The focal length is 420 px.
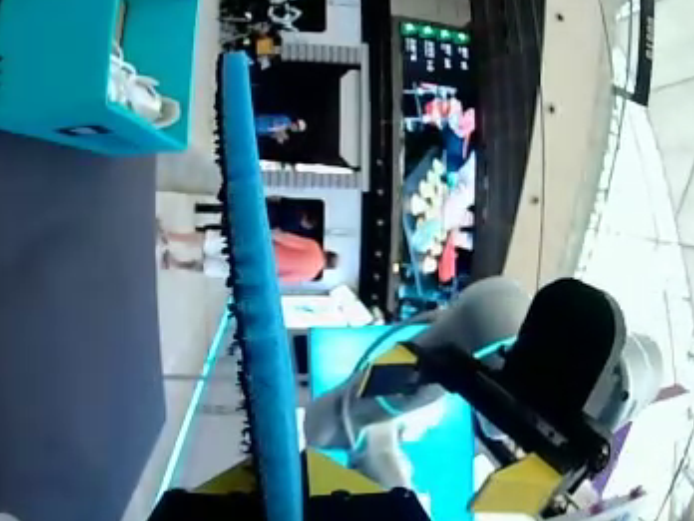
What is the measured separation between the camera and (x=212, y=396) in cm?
518.9

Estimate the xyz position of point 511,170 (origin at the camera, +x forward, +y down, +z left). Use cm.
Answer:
(626.4, -143.4, -263.1)

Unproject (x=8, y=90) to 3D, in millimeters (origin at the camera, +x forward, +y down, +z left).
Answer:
(265, -161, 294)

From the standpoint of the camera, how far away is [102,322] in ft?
1.96

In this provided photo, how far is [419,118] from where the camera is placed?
287.10 inches

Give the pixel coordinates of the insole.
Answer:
[254, 300]

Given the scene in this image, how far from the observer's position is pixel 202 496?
0.253ft

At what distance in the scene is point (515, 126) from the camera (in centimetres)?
605.9

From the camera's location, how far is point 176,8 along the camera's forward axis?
1.942 feet

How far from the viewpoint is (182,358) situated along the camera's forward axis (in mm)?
4402

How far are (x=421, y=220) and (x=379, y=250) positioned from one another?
97.1cm

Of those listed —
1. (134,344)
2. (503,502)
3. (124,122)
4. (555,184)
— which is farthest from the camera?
(555,184)

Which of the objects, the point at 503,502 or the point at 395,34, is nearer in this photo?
the point at 503,502

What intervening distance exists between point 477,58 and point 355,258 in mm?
4439

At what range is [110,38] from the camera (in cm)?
27.6

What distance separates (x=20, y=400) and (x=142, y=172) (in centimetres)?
57.8

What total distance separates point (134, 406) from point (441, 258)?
708.7 centimetres

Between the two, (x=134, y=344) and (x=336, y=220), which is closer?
(x=134, y=344)
